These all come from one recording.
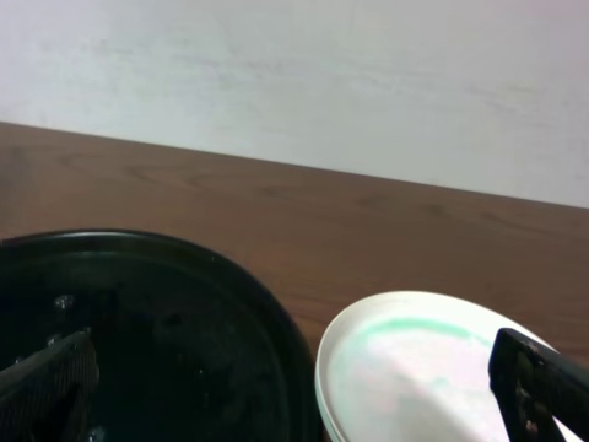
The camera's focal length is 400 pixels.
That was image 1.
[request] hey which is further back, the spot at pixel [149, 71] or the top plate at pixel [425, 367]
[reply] spot at pixel [149, 71]
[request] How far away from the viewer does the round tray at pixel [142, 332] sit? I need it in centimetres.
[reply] 30.8
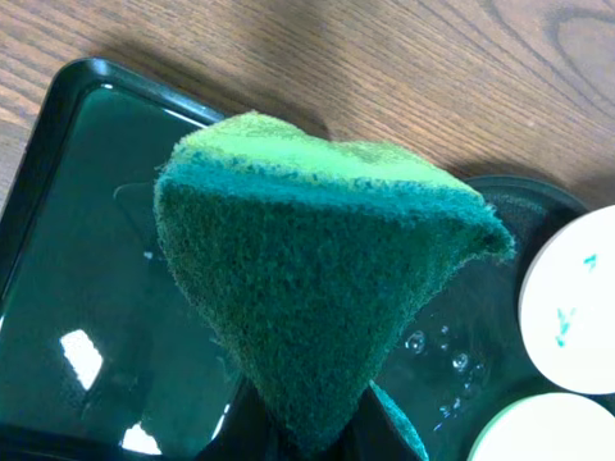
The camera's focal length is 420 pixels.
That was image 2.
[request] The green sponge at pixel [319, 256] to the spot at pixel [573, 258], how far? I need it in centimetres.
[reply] 39.5
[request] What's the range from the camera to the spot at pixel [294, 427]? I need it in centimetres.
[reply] 6.8
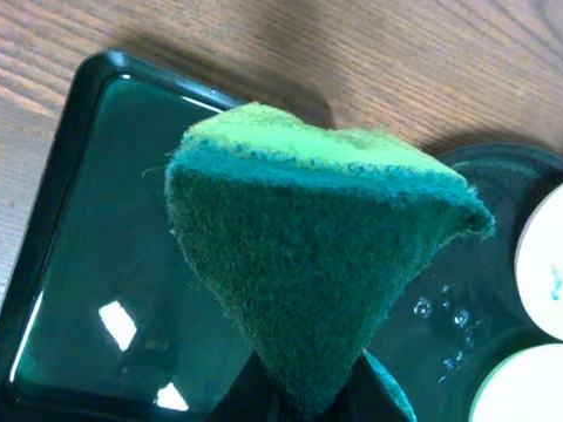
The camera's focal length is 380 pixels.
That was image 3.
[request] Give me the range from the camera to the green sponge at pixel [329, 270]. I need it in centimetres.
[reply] 6.0
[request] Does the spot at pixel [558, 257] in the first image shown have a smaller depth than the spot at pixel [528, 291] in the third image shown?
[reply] No.
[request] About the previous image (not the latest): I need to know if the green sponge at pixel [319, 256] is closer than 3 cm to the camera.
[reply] No.
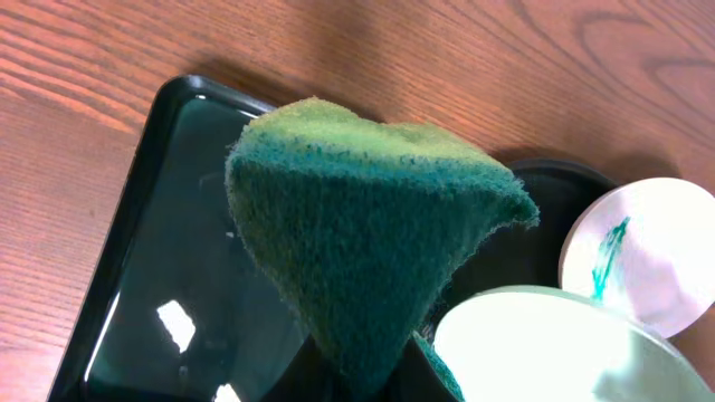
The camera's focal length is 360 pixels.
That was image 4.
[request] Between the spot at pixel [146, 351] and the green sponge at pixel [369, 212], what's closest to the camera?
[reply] green sponge at pixel [369, 212]
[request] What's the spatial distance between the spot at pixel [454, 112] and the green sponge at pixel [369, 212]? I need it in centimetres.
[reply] 30.8
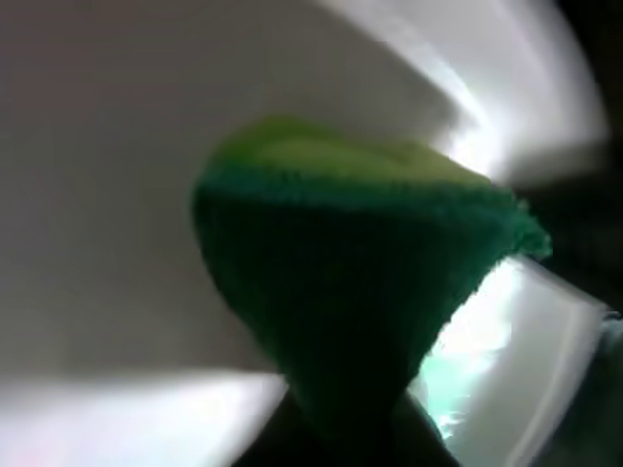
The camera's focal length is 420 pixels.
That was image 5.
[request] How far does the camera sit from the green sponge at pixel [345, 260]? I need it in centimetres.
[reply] 6.6
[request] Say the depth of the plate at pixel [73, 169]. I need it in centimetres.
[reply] 7.4
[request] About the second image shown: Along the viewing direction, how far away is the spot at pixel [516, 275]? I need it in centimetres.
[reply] 38.2
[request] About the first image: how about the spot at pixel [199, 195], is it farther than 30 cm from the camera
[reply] Yes.
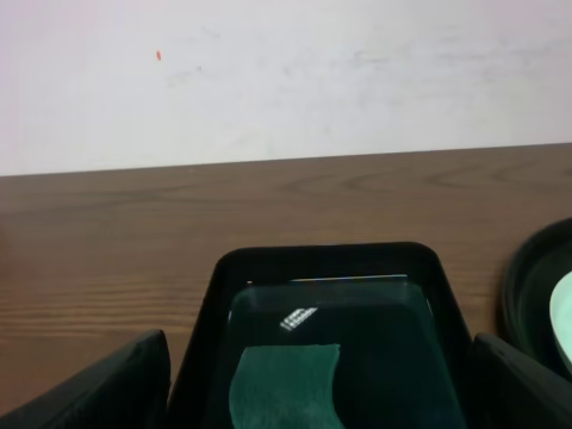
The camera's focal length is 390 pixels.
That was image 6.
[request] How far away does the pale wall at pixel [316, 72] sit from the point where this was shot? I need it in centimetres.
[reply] 53.9
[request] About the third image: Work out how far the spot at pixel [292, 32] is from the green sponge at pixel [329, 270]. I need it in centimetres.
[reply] 28.8
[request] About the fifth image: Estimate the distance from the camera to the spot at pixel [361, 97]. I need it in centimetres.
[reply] 8.3
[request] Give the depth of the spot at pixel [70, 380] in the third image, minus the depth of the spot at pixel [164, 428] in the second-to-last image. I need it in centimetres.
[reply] 20.2
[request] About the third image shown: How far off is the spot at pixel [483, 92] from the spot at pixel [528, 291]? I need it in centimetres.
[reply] 19.7
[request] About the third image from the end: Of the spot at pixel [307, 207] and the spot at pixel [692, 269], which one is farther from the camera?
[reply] spot at pixel [692, 269]
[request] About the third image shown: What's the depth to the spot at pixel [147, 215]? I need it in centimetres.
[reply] 29.9
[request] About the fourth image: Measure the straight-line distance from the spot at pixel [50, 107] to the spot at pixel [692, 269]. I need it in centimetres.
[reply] 63.0
